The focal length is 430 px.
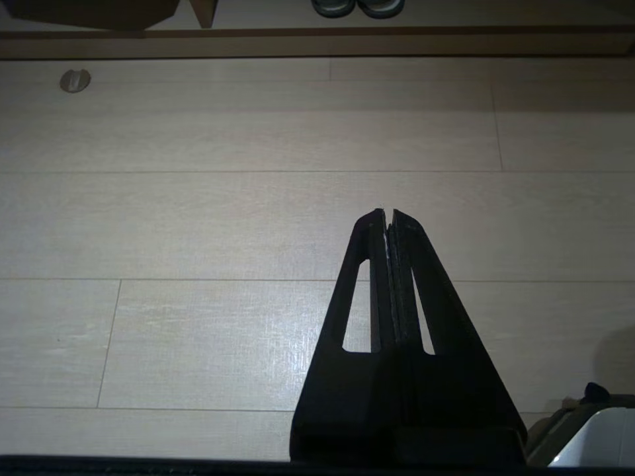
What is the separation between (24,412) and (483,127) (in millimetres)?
874

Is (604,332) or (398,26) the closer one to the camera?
(604,332)

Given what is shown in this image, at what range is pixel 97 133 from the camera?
82.4 cm

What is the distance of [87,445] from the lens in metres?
0.638

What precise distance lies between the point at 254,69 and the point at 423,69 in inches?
12.84

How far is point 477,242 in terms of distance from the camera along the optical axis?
0.688 m

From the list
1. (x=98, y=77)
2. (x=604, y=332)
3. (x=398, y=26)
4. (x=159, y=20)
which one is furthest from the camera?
(x=98, y=77)

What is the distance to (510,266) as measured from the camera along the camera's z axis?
2.200 feet

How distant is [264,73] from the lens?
83.8 centimetres

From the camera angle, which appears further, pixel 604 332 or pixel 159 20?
pixel 159 20

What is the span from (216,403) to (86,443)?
0.635 feet

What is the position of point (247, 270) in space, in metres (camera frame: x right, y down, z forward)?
(-0.111, 0.053, 0.708)

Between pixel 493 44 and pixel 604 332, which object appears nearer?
pixel 604 332

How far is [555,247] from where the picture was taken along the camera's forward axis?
26.52 inches

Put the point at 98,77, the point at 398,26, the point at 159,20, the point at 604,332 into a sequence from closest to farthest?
1. the point at 604,332
2. the point at 398,26
3. the point at 159,20
4. the point at 98,77

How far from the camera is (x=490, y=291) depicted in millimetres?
660

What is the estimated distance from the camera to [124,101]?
33.19 inches

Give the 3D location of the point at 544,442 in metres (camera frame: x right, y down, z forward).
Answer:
(0.224, 0.202, 0.404)

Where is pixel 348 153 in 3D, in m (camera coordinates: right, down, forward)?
(0.057, -0.150, 0.765)

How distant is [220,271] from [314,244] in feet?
0.520

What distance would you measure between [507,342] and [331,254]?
306 millimetres

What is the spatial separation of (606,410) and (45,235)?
2.761 feet

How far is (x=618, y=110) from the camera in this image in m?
0.744
